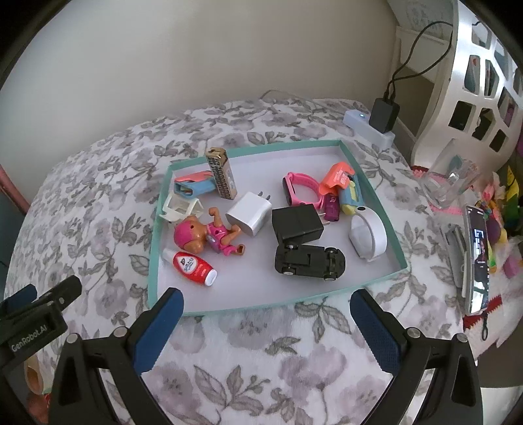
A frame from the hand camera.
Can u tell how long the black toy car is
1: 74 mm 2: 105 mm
1
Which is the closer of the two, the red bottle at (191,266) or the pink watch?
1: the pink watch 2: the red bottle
2
